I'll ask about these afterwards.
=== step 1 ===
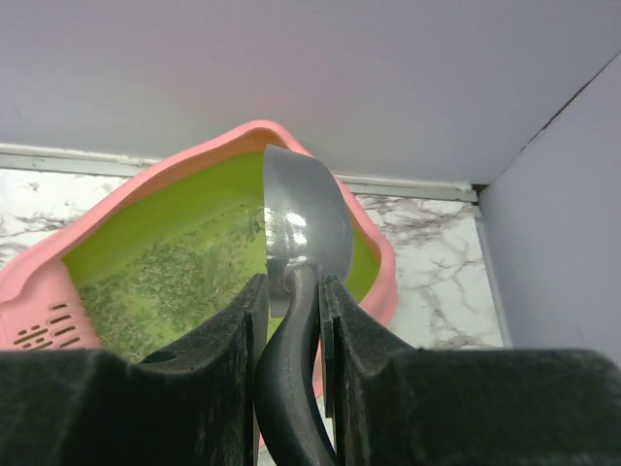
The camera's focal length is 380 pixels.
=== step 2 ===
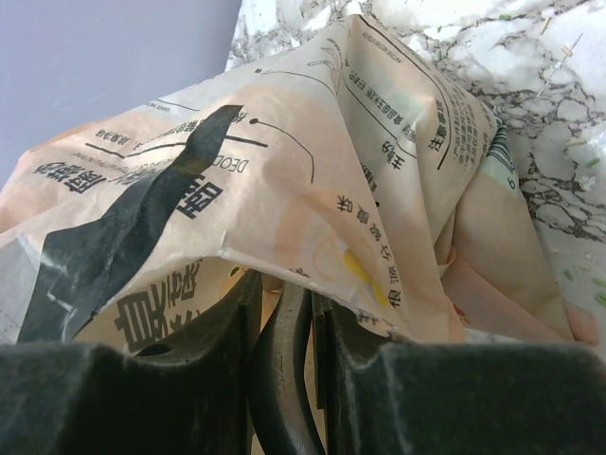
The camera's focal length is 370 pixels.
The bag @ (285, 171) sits 9.5 centimeters from the camera.
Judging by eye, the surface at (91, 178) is 13.4 centimeters from the camera.
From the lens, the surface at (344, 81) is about 14.0 centimeters away.
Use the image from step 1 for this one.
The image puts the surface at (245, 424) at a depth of 9.1 centimeters.
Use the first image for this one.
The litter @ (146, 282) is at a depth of 45.3 centimeters.
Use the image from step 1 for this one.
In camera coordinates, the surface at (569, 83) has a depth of 44.1 centimeters.
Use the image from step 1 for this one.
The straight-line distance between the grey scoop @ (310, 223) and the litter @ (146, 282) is 35.8 centimeters.
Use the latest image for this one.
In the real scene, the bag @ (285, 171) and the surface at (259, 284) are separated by 5.2 centimeters, point to point.
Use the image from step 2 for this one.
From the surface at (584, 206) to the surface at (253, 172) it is 13.5 centimeters.
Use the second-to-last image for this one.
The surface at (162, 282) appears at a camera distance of 45.5 centimeters.
